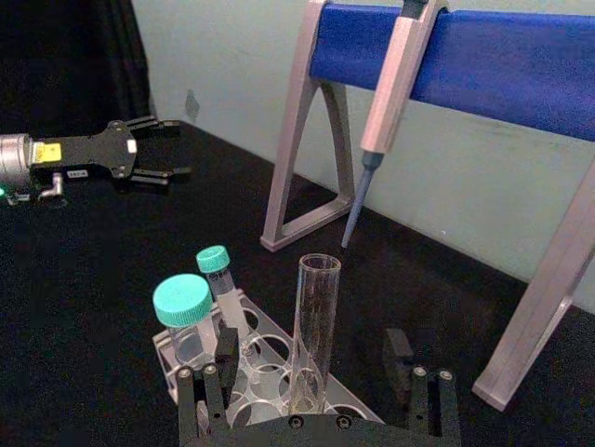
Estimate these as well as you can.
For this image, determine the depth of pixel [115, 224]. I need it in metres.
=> Looks like 0.515 m.
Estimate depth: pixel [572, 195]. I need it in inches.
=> Estimated at 14.1 in.
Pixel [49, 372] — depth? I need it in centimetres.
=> I'd estimate 32.2 cm.
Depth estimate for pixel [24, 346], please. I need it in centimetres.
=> Looks like 34.5 cm.
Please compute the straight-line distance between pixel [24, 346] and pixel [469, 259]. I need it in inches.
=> My estimate is 19.2 in.
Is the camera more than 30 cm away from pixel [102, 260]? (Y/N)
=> Y
